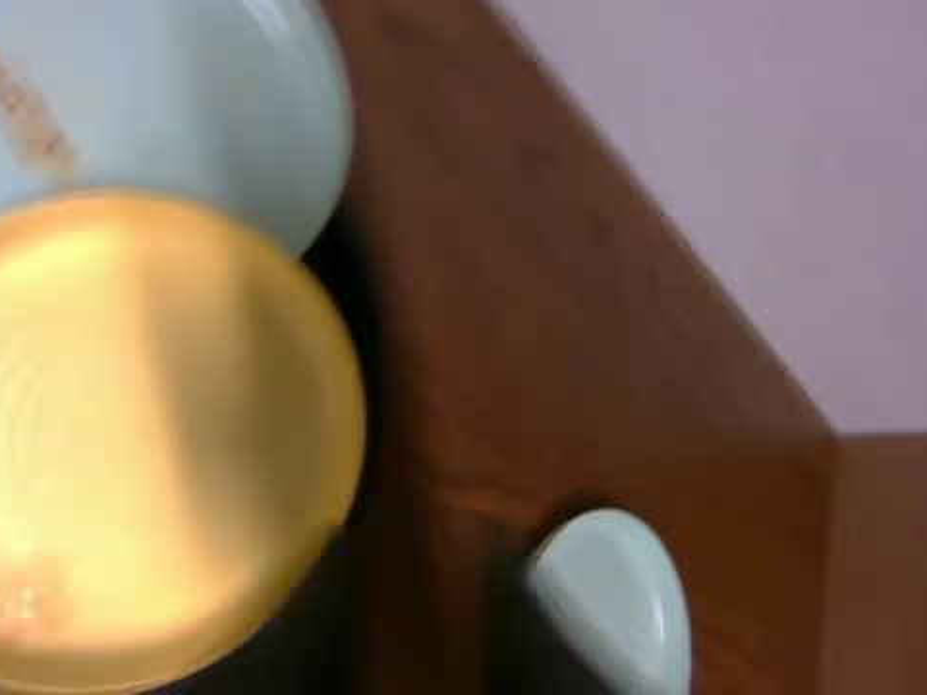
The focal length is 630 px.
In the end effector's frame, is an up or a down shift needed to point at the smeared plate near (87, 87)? up
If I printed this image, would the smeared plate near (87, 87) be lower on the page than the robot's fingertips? no
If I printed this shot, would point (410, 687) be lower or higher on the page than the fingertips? lower
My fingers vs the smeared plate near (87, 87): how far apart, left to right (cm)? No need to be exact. 13cm to the left
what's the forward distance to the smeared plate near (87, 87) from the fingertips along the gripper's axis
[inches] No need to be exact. 8in
